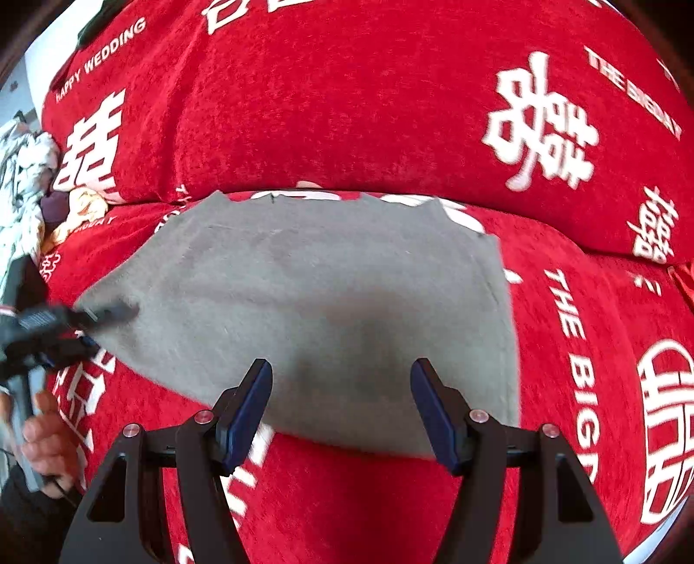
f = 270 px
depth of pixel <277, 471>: 140 mm
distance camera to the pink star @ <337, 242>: not in this picture
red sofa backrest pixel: <347, 109>
